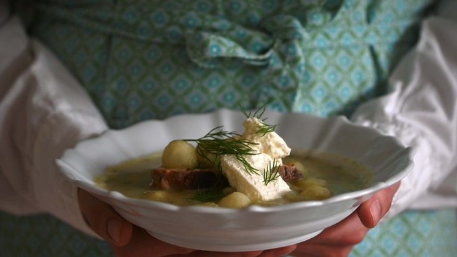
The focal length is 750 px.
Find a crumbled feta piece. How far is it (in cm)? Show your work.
Position in the image: (258, 162)
Edges: (254, 199), (261, 121)
Span in pixels = √((261 − 254)² + (199 − 121)²) = 78 px
Physical span ≈ 5.3 cm
Depth = focal length × physical span ÷ span in pixels = 750 × 5.3 ÷ 78 = 51.0 cm
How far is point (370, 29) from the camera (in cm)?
70.1
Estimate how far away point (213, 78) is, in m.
0.673
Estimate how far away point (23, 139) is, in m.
0.690
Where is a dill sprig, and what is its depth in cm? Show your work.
Position in the image: (226, 146)
Edges: (184, 139), (258, 154)
Span in pixels = √((258 − 184)² + (154 − 139)²) = 76 px
Physical span ≈ 5.3 cm
Depth = focal length × physical span ÷ span in pixels = 750 × 5.3 ÷ 76 = 52.3 cm
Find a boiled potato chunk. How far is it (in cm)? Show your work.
Position in the image: (179, 155)
Edges: (161, 155), (196, 156)
Span in pixels = √((196 − 161)² + (156 − 155)²) = 35 px
Physical span ≈ 2.4 cm
Depth = focal length × physical span ÷ span in pixels = 750 × 2.4 ÷ 35 = 51.4 cm
